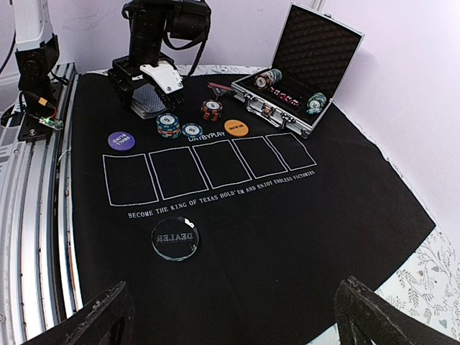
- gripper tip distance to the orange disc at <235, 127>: 40.8cm
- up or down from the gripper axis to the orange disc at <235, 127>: down
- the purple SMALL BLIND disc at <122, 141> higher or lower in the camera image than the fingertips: higher
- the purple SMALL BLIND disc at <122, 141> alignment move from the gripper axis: left 18.0cm and down 3.0cm
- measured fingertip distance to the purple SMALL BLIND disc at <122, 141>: 35.3cm
